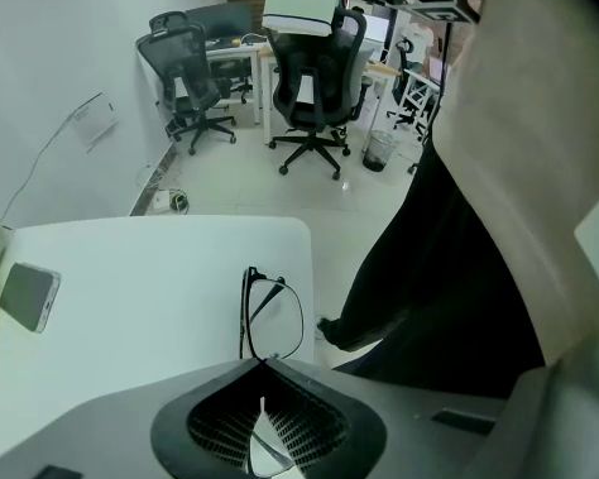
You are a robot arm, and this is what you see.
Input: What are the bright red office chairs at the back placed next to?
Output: The chairs are black, not red; they're next to desks
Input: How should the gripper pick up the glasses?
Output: Gently by the frame, without touching the lenses
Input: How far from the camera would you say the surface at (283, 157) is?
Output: In camera coordinates, the surface at (283, 157) has a depth of 5.2 feet.
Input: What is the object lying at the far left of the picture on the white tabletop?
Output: A smartphone
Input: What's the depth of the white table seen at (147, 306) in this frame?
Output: The depth at the white table seen at (147, 306) is 0.4 feet.
